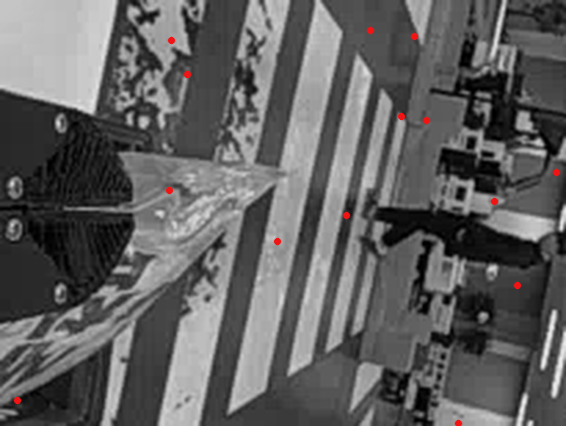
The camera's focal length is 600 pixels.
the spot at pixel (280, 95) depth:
2.94 m
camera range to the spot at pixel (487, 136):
9.49 m
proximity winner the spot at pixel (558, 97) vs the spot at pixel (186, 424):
the spot at pixel (186, 424)
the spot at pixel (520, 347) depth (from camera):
13.56 m
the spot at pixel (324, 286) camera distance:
4.48 m
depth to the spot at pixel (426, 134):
7.14 m
